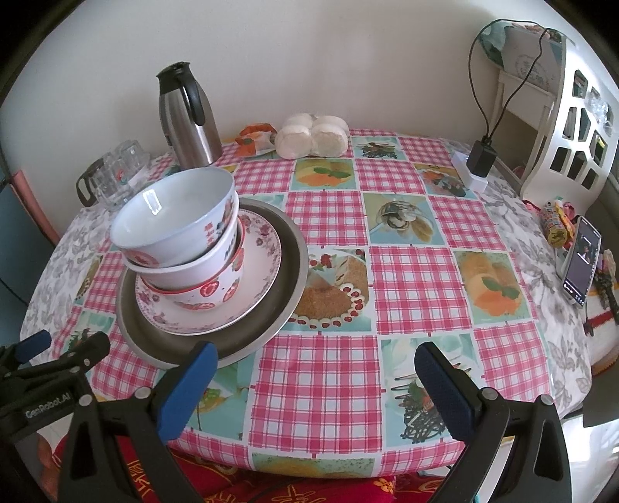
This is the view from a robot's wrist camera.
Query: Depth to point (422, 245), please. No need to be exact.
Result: Around 309 mm.
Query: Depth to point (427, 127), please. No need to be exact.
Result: Around 540 mm.
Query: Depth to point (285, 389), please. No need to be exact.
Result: Around 211 mm.
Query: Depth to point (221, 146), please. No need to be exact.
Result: Around 554 mm.
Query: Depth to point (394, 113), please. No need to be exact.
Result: Around 525 mm.
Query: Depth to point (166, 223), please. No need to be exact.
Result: Around 182 mm.
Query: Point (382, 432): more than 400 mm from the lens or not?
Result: No.
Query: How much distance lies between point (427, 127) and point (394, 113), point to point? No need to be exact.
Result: Around 110 mm.
